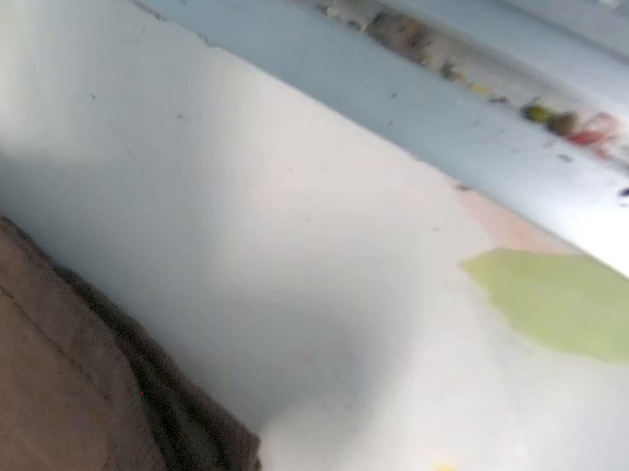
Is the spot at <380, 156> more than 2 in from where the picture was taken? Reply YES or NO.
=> YES
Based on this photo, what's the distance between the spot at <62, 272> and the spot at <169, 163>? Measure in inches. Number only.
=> 1.7
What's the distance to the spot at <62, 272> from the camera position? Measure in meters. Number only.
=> 0.108
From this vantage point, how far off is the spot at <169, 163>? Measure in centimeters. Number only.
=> 10.7
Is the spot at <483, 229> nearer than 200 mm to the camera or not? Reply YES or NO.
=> YES
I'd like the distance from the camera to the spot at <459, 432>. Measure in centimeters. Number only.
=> 10.6
